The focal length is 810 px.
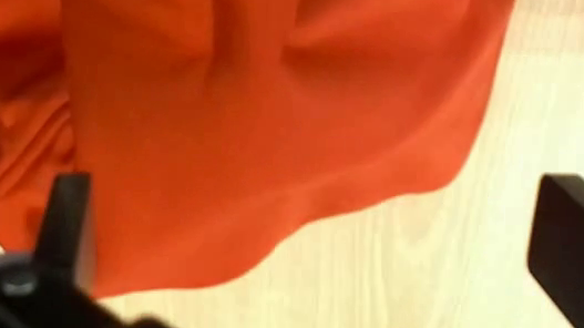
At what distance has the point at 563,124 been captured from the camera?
2.052 ft

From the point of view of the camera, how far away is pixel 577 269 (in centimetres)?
15.4

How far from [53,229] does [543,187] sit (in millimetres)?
92

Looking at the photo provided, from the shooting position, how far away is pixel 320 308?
2.246 feet

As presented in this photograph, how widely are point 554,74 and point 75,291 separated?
21.19 inches

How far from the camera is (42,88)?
43.7 centimetres

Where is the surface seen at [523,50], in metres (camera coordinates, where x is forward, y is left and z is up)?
(0.587, -0.155, 0.079)

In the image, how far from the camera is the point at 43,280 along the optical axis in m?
0.113

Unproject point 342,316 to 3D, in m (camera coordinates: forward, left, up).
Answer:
(0.692, -0.039, -0.124)

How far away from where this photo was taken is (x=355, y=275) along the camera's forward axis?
671mm

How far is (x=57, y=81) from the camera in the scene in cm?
43.7

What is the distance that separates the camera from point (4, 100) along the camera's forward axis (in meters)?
0.434

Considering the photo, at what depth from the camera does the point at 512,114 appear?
0.614 meters

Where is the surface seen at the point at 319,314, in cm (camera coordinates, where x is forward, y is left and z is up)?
(68.7, -2.0, -12.2)
